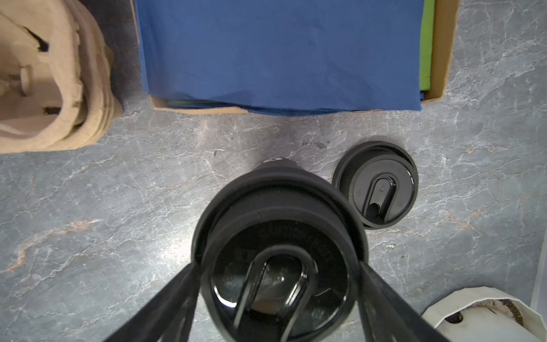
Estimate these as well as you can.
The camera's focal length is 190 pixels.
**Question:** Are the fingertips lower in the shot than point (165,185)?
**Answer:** Yes.

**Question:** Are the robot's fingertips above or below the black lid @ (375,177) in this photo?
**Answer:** The robot's fingertips appear below the black lid @ (375,177) in the photo.

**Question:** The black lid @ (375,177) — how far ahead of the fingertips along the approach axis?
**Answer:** Looks like 3.9 in.

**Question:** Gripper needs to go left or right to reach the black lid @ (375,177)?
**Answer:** The answer is right.

